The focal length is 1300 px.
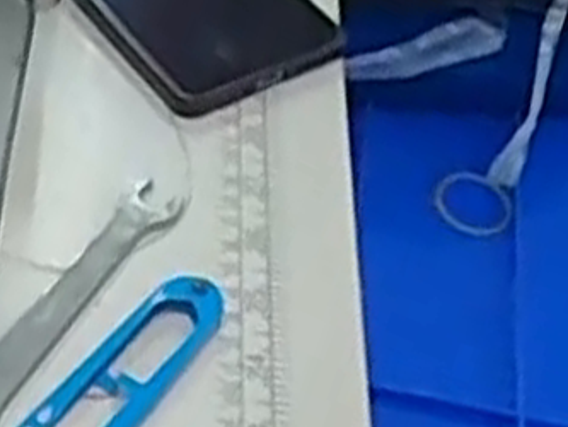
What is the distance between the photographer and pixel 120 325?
1.327 feet

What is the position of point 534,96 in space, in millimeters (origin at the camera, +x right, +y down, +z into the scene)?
(163, -77, 875)

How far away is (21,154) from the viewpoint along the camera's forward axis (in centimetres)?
45.6

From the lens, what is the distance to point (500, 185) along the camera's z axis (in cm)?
85.9

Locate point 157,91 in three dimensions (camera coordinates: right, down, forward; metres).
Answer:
(-0.047, -0.046, 0.484)

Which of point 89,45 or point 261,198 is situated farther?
point 89,45

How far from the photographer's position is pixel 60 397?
0.387 m

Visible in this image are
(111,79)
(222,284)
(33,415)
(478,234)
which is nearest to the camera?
(33,415)

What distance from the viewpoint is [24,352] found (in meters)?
0.395

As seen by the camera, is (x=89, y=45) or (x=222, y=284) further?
(x=89, y=45)

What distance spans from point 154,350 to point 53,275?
4.2 centimetres

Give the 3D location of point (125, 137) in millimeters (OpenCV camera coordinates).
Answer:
(-57, -27, 469)

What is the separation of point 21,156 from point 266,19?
0.118 m

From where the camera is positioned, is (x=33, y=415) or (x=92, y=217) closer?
(x=33, y=415)

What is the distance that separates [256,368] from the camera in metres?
0.404

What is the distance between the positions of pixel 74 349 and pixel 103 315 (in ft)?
0.054

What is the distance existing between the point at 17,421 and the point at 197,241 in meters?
0.092

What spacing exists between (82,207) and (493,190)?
1.512ft

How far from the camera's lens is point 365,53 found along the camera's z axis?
853 millimetres

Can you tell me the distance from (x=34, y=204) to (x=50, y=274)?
0.036m

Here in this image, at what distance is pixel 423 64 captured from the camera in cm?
86.6

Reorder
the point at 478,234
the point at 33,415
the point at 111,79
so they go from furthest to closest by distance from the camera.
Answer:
the point at 478,234 > the point at 111,79 > the point at 33,415

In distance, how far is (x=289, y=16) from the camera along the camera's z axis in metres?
0.517
